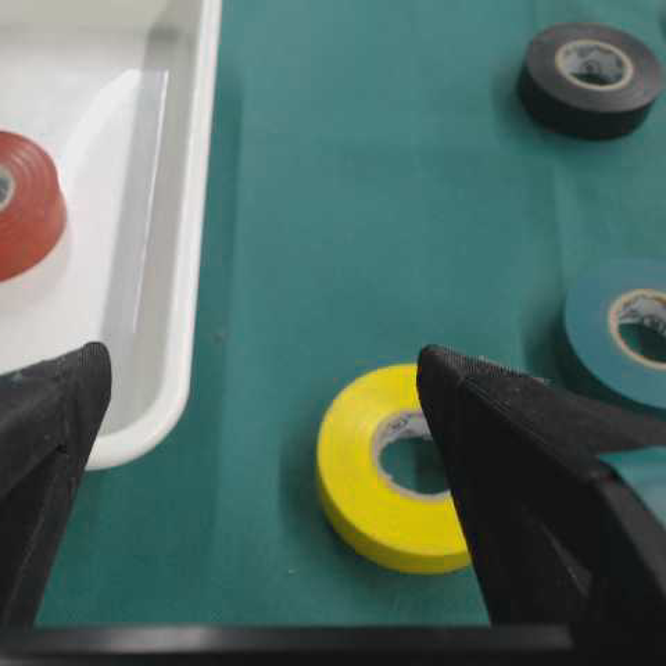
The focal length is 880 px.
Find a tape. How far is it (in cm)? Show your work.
Position in the image: (407, 530)
Edges: (354, 384), (407, 572)
Size in the image = √((407 − 354)² + (572 − 384)²) = 195 px
True size ≈ 6.9 cm
Distance from the camera = focal length × true size ÷ size in the image = 880 × 6.9 ÷ 195 = 31.1 cm
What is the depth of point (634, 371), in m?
0.332
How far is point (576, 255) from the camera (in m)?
0.387
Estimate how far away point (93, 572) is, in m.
0.306
